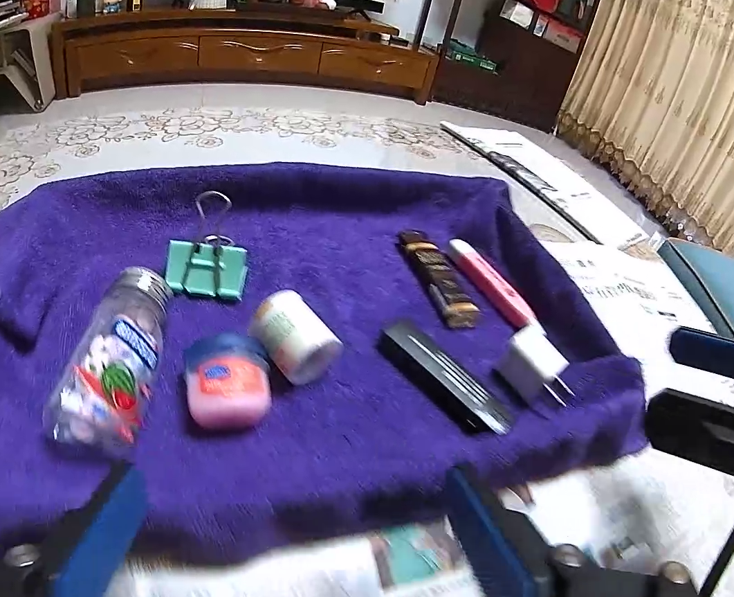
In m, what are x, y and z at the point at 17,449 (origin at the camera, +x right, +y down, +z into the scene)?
(-0.128, 0.053, 0.111)

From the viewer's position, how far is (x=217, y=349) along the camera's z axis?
16.7 centimetres

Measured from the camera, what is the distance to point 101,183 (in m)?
0.220

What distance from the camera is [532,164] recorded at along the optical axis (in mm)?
540

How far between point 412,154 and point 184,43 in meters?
1.677

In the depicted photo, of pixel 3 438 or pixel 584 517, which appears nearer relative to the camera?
pixel 3 438

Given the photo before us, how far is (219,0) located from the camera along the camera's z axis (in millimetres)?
1465

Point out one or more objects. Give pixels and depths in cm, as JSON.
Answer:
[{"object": "pink jar", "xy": [227, 383], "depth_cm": 15.8}, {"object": "purple towel", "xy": [344, 260], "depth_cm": 26.2}]

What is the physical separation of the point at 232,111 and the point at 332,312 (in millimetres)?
323

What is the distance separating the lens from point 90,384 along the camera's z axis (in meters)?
0.124

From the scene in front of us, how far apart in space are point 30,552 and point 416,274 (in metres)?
0.247

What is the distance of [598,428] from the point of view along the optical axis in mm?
182

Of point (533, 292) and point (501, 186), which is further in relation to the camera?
point (501, 186)

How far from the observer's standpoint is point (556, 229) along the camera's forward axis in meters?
0.407

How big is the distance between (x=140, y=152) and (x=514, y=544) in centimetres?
38.4

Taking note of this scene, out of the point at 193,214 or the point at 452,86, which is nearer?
the point at 193,214

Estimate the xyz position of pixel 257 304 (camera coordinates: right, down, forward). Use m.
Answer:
(-0.057, 0.003, 0.217)

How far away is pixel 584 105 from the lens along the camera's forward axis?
233.5 centimetres
